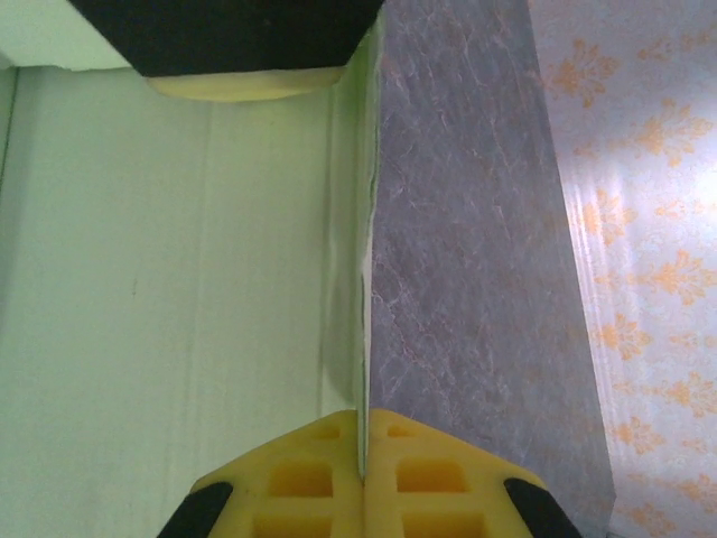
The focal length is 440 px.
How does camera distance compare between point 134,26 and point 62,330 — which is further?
point 62,330

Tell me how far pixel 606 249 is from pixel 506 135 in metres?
0.193

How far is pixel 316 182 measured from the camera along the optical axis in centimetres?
15.1

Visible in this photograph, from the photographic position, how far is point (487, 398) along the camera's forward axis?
12.64 inches

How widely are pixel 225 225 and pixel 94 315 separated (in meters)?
0.048

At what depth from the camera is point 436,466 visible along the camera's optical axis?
0.234 ft

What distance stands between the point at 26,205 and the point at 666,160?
1.528 ft

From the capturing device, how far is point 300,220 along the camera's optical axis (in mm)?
149

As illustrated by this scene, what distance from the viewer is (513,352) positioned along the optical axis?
0.356m

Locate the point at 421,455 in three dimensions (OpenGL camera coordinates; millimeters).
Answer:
(10, -31, -71)

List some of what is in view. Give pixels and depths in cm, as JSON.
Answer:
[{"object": "orange-flowered patterned wall", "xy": [650, 224], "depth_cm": 42.4}]

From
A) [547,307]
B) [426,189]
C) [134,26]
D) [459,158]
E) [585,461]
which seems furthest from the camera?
[585,461]

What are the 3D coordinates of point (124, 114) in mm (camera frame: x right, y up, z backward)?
(-77, 48, -140)

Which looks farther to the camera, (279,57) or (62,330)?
(62,330)

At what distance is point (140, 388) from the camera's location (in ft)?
0.444

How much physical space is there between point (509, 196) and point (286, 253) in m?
0.261

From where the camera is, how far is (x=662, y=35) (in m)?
0.357

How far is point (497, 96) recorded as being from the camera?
0.348 m
